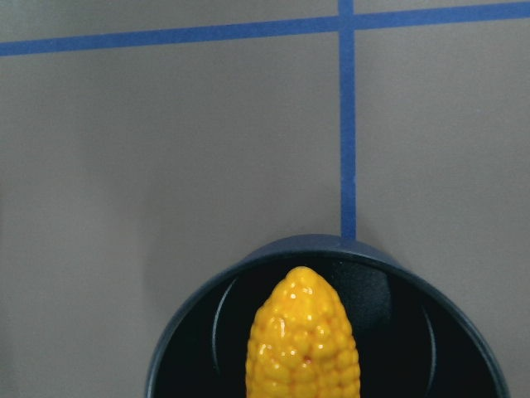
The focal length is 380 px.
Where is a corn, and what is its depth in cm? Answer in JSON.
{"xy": [302, 356], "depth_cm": 15.2}
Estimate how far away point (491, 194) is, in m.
0.242
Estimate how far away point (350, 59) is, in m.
0.249
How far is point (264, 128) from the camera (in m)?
0.258
